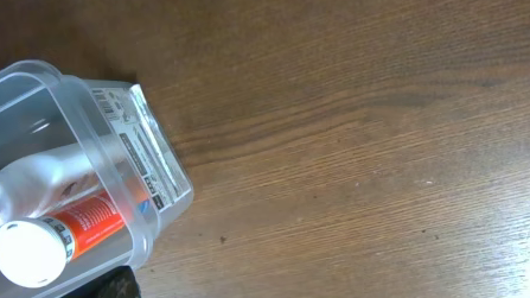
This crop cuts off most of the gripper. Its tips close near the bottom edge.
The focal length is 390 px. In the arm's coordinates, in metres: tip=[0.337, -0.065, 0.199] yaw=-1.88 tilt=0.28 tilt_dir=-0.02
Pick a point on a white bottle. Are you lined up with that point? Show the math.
White bottle: pixel (48, 178)
Where the gripper would land: (346, 148)
Error right in the image ≈ -0.169 m
Error up in the image ≈ -0.004 m
Image right, in the arm's axes = (cos(yaw), sin(yaw)) = (cos(-1.88), sin(-1.88)) = (-0.304, -0.953)
Image up, in the arm's axes = (-sin(yaw), cos(yaw)) = (0.953, -0.304)
Move = error right * image right + error up * image up = -0.169 * (-0.304, -0.953) + (-0.004) * (0.953, -0.304) = (0.048, 0.162) m
Goal = tip + move = (0.337, -0.065) + (0.048, 0.162) = (0.385, 0.097) m
Length of the move = sqrt(0.048^2 + 0.162^2) = 0.169 m
Lined up (within 0.02 m)? 0.169 >= 0.02, so no
